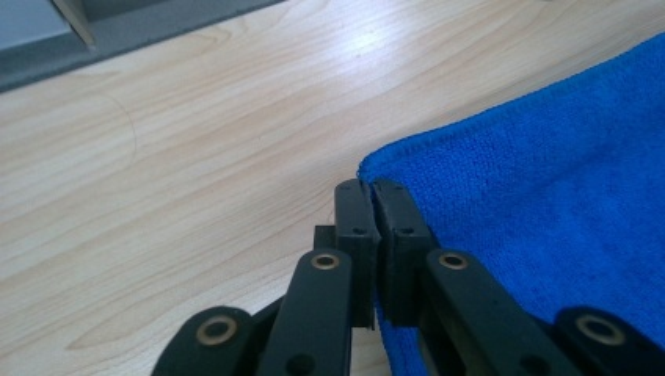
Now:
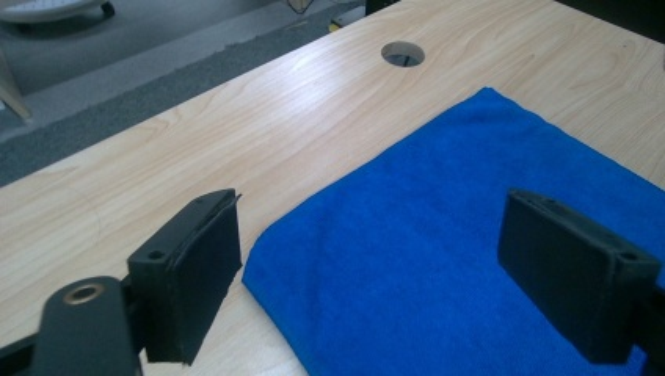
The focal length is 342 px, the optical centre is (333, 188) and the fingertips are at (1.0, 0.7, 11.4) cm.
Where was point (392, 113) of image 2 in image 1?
[523, 55]
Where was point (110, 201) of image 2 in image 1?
[152, 117]
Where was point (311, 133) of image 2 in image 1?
[412, 68]
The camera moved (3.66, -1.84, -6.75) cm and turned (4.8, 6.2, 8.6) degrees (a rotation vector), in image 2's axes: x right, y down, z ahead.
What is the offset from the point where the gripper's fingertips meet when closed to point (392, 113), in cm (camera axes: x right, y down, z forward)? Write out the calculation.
In image 1: (523, 55)
Lens distortion: small
With the camera's turn undone = (523, 55) rotated by (-4.8, -6.2, -8.6) degrees = (455, 70)
Parallax in x = 455 − 392 = 63 px
Pixels from centre = 455 − 333 = 122 px
Depth = (focal length × move right − pixels from centre × move ahead) / parallax = (342 × 3.66 − 122 × (-6.75)) / 63 = (1251.72 − (-823.5)) / 63 = 2075.22 / 63 = 32.9 cm
Right of the camera = (x − centre x) × depth / focal length = (392 − 333) × 32.9 / 342 = 5.7 cm
Down from the camera = (y − centre y) × depth / focal length = (113 − 188) × 32.9 / 342 = -7.2 cm
Offset = (right, down, depth) − fingertips = (5.7, -7.2, 32.9) − (1.0, 0.7, 11.4) = (4.7, -7.9, 21.5) cm
Is that point where the fingertips would close? no
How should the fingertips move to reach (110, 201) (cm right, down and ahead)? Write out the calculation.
In image 1: (152, 117)
Lens distortion: small
With the camera's turn undone = (152, 117) rotated by (-4.8, -6.2, -8.6) degrees = (97, 175)
Parallax in y = 175 − 201 = -26 px
Pixels from centre = 175 − 188 = -13 px
Depth = (focal length × move down − pixels from centre × move ahead) / parallax = (342 × (-1.84) − (-13) × (-6.75)) / (-26) = (-629.28 − 87.75) / (-26) = -717.03 / (-26) = 27.6 cm
Right of the camera ≈ -18.2 cm
Down from the camera ≈ 1.1 cm
Offset = (right, down, depth) − fingertips = (-18.2, 1.1, 27.6) − (1.0, 0.7, 11.4) = (-19.2, 0.4, 16.2) cm
Is that point where the fingertips would close? no
